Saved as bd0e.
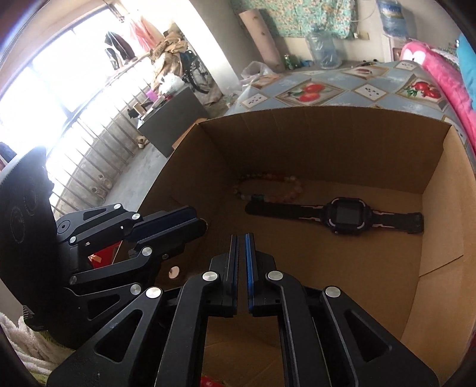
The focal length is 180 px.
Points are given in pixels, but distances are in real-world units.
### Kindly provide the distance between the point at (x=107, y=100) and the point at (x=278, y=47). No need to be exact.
85 in.

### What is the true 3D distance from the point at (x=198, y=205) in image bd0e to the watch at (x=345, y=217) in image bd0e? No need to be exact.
7 in.

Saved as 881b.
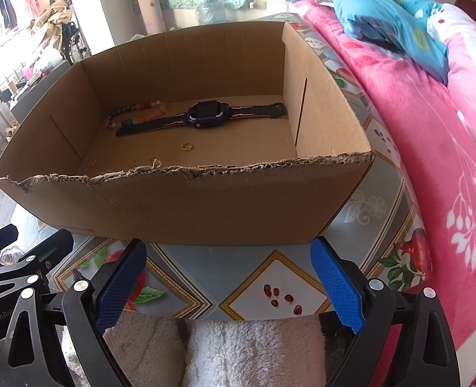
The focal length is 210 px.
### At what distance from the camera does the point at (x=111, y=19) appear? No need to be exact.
43 in.

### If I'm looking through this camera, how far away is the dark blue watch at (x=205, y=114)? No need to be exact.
10 in.

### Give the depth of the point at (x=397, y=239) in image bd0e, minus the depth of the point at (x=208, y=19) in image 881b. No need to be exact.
-52 in.

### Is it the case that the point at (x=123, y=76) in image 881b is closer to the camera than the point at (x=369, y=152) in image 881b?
Nope.

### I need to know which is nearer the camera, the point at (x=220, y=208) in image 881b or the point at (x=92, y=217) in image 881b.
The point at (x=220, y=208) in image 881b.

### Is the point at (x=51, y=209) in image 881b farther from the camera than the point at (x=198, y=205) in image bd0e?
Nope.

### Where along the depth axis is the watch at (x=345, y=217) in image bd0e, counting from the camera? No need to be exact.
6 in.

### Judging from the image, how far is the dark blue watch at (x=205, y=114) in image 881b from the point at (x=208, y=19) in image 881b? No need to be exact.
75 in.

